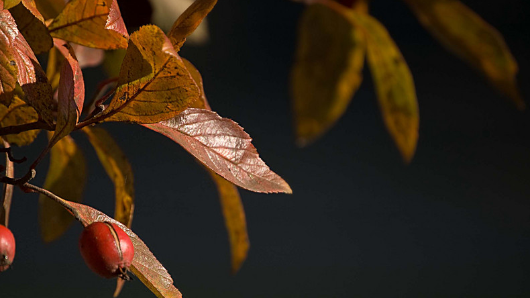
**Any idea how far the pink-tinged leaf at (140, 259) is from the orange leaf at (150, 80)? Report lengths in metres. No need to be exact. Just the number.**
0.05

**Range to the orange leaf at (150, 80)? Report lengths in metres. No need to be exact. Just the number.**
0.22

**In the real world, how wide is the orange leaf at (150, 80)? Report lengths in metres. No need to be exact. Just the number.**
0.02

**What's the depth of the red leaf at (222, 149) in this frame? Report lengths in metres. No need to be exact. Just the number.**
0.23

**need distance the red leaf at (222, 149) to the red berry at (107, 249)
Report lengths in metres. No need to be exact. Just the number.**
0.04

